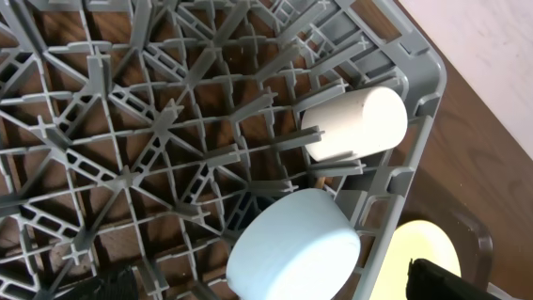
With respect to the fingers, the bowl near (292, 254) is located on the right.
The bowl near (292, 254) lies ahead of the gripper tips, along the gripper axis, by 9 cm.
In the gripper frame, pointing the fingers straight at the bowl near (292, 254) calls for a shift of 2 cm right and 7 cm down.
